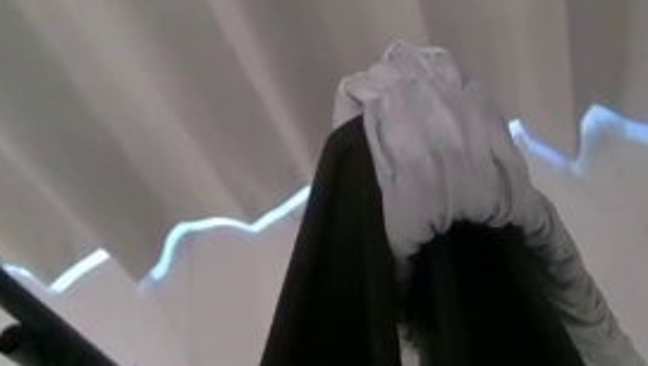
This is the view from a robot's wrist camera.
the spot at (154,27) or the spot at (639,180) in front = the spot at (154,27)
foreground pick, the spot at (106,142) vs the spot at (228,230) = the spot at (106,142)
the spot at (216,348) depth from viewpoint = 1.4m
